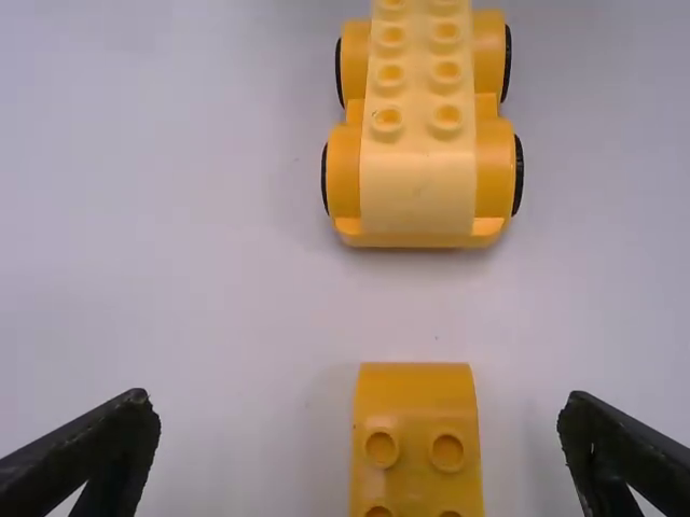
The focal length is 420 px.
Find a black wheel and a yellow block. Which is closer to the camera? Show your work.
Black wheel: pixel (519, 144), depth ≈ 12.6 cm
Yellow block: pixel (415, 430), depth ≈ 10.4 cm
Comparison: 10.4 < 12.6
Closer: yellow block
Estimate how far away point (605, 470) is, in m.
0.081
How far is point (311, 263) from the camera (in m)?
0.151
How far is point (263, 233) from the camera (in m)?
0.159
